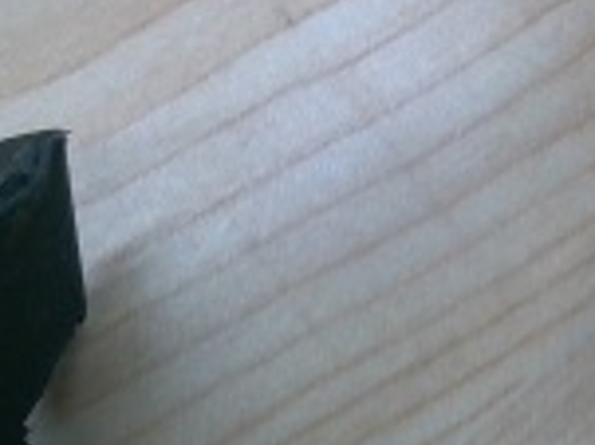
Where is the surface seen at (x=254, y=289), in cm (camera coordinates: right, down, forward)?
(-0.5, 0.8, 10.3)

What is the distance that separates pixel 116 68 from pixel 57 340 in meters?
0.044

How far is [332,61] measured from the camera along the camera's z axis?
0.376ft

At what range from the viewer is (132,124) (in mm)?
112

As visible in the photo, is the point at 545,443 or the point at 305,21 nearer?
the point at 545,443

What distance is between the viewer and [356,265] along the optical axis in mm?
103

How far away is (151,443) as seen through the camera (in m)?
0.096

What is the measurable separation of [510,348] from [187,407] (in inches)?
1.47

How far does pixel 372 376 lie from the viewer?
9.8 cm

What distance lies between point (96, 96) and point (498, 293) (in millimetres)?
58

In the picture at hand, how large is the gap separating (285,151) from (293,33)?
0.018 meters

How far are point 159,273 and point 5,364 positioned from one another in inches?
1.23

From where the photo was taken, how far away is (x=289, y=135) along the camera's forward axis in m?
0.111

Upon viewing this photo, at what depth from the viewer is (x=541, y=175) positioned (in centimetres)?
10.6

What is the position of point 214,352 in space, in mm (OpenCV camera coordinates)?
(-9, 15, 100)

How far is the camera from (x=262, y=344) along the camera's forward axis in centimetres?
10.0

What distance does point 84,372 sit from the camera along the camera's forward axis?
0.327ft

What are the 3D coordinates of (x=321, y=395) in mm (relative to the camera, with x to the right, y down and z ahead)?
(3, 20, 97)
